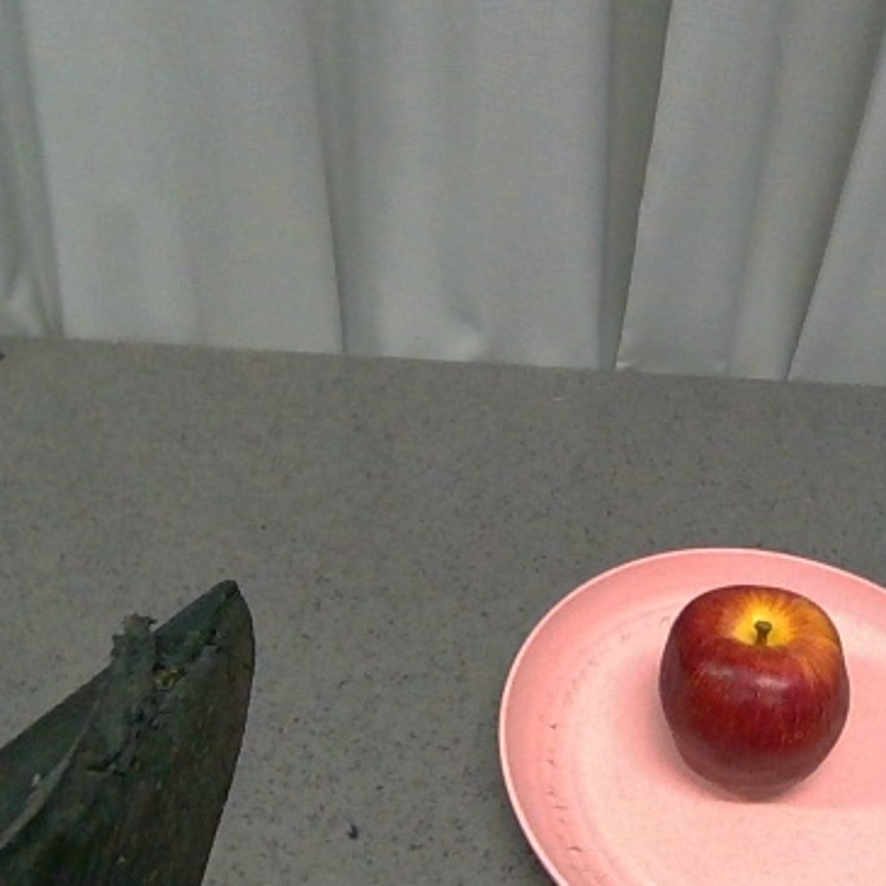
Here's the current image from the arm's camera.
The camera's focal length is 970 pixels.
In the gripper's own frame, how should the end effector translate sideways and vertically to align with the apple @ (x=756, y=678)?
Shift 65 millimeters right and 194 millimeters down.
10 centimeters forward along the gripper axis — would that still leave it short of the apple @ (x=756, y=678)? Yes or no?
yes
